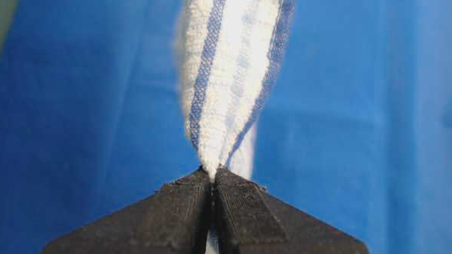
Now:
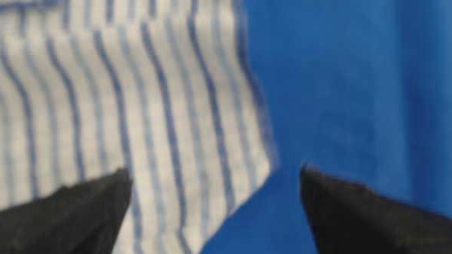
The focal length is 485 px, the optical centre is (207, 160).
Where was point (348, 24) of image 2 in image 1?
[350, 160]
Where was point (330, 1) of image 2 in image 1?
[339, 144]
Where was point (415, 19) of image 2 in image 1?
[394, 160]
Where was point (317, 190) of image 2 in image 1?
on the gripper
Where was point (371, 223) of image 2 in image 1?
on the gripper
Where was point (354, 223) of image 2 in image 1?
on the gripper
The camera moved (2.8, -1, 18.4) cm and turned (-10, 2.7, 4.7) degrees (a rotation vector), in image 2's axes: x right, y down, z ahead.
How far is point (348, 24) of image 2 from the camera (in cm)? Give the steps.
Same point in image 1: (350, 160)
Lens distortion: small
Corrected for the turn = (350, 160) rotated by (10, -2.7, -4.7) degrees = (324, 64)
Disparity in y = 64 - 24 = 40 px
Pixels from centre = 64 - 160 = -96 px
Depth = (focal length * move down - pixels from centre * move ahead) / disparity = (485 * (-1) - (-96) * 18.4) / 40 = (-485 - (-1766.4)) / 40 = 1281.4 / 40 = 32.0 cm
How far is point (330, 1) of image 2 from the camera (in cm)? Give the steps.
Same point in image 1: (339, 144)
Lens distortion: small
Corrected for the turn = (339, 144) rotated by (10, -2.7, -4.7) degrees = (312, 49)
Disparity in y = 49 - 1 = 48 px
Pixels from centre = 49 - 160 = -111 px
Depth = (focal length * move down - pixels from centre * move ahead) / disparity = (485 * (-1) - (-111) * 18.4) / 48 = (-485 - (-2042.4)) / 48 = 1557.4 / 48 = 32.4 cm
